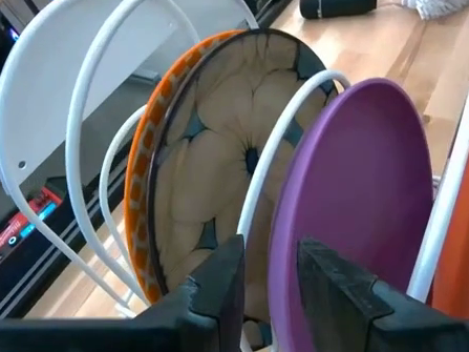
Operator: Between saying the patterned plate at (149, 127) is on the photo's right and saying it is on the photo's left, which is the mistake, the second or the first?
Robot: the first
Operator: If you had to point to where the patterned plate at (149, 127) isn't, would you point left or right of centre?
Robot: right
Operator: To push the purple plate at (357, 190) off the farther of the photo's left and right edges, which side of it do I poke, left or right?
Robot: right
